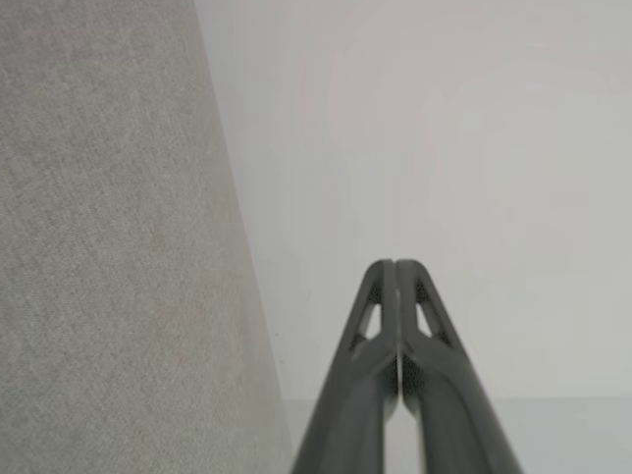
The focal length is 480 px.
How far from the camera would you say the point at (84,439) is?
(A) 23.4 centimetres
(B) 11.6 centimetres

A

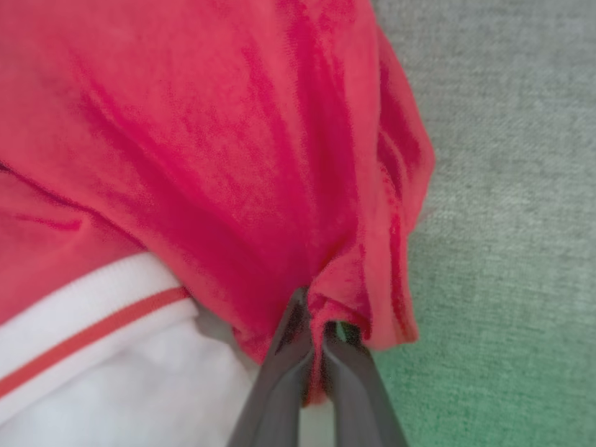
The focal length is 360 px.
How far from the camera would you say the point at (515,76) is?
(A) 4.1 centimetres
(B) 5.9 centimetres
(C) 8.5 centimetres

C

